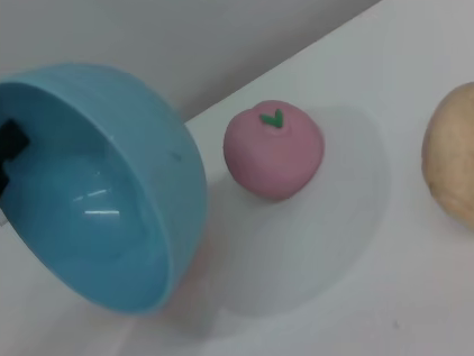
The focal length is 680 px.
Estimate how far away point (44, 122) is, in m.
0.445
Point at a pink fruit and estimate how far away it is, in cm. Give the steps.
Location: (273, 147)
Opposite edges: (238, 182), (305, 114)
Apparent size = sqrt((305 - 238)**2 + (182 - 114)**2) = 95 px
Physical size ~ 6.5 cm
Distance = focal length * physical size / apparent size = 680 * 6.5 / 95 = 46.5 cm
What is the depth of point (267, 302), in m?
0.416
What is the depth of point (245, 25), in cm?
57.3
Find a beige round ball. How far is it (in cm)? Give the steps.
Location: (463, 148)
Opposite edges: (463, 85), (463, 221)
Apparent size = 221 - 85 = 136 px
Physical size ~ 6.6 cm
Distance = focal length * physical size / apparent size = 680 * 6.6 / 136 = 33.0 cm
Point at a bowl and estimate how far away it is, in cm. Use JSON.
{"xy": [103, 198], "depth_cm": 47.4}
